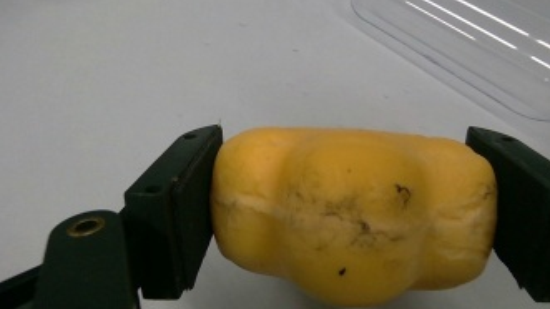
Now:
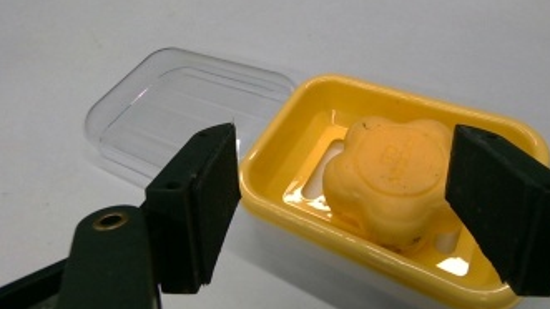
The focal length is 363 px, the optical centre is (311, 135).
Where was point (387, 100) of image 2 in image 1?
out of view
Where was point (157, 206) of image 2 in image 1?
on the gripper
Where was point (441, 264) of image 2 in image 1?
out of view
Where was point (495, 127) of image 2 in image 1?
out of view
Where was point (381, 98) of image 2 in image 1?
out of view
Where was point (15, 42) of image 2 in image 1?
out of view
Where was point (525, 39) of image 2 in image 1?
out of view
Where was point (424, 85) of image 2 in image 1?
out of view
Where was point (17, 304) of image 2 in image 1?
on the gripper
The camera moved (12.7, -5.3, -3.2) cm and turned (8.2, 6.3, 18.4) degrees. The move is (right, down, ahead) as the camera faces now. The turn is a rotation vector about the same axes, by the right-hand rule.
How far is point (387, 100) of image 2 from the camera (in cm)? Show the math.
Match in image 1: out of view, so can't triangulate
Depth ≈ 19.3 cm
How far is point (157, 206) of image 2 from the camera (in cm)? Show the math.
Match in image 1: it moves with the camera, so can't triangulate
Depth ≈ 6.8 cm
